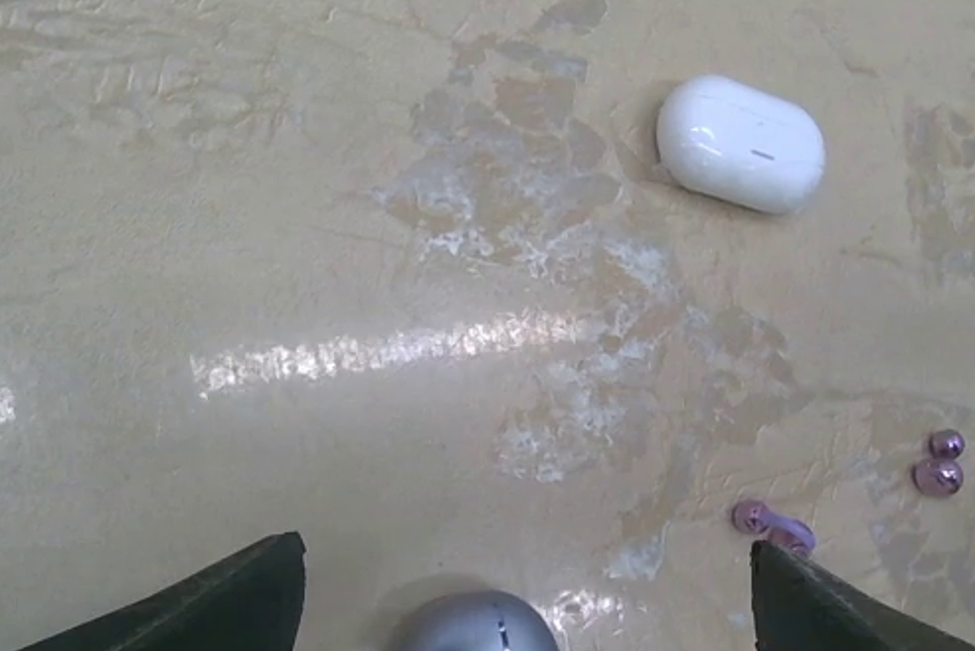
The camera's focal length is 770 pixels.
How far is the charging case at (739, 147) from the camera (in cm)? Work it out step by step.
Physical size ≈ 3.8 cm
Edge pixels: (724, 198), (757, 90)
Apparent size = √((757 - 724)² + (198 - 90)²) = 113 px
Distance = focal length × physical size / apparent size = 770 × 3.8 / 113 = 25.9 cm
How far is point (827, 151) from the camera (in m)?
0.310
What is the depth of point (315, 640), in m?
0.216
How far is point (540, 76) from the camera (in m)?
0.257
